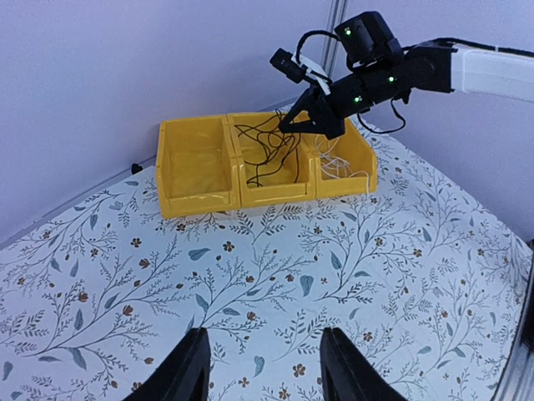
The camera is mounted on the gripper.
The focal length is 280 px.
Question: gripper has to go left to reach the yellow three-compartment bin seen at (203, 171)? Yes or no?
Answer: Yes.

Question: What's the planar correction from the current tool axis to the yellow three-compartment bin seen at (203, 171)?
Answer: Left: 11.2 centimeters, down: 8.8 centimeters.

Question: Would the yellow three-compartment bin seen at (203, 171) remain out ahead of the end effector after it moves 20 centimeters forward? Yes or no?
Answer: Yes.

